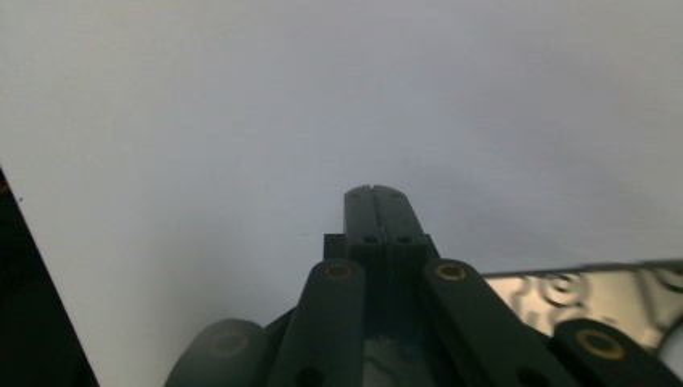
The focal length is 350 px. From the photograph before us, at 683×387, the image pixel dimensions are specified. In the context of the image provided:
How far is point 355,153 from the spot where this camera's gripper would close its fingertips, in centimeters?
4.9

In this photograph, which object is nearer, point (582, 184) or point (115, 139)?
point (582, 184)

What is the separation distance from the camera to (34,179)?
18.7cm

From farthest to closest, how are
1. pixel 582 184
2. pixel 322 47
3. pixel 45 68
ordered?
pixel 45 68, pixel 322 47, pixel 582 184

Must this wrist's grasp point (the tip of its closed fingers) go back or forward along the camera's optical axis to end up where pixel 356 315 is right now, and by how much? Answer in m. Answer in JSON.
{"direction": "back", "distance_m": 0.057}

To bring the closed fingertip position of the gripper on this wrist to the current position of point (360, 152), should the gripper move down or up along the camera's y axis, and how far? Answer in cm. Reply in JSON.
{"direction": "up", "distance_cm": 2.4}

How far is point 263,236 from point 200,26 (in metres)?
0.127

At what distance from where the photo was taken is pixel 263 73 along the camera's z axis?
0.177m

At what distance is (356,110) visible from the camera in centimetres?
16.1

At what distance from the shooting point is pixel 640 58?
14.0 centimetres

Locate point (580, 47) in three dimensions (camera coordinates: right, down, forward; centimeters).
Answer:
(10.1, -6.1, 14.7)

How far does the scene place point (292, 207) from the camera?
154 mm

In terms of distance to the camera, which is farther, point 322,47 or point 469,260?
point 322,47

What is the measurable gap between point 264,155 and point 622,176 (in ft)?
0.475

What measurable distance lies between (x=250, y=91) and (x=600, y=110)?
0.154 m

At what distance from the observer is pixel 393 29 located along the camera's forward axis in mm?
169

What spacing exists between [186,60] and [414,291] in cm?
17.9

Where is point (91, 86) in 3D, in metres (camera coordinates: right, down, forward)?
(-0.142, -0.061, 0.197)

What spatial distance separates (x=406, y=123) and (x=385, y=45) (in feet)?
0.140

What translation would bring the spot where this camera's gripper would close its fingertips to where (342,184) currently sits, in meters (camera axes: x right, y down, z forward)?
(-0.008, -0.010, 0.039)

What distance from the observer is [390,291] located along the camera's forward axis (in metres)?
0.075

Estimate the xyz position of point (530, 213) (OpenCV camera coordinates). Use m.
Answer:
(0.072, 0.008, 0.133)

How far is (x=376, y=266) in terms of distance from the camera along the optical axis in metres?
0.075

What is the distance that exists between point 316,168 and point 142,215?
0.089m

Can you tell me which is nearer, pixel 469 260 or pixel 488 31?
pixel 469 260

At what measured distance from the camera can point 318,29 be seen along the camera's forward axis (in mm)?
178

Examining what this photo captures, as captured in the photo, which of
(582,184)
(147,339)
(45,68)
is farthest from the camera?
(45,68)
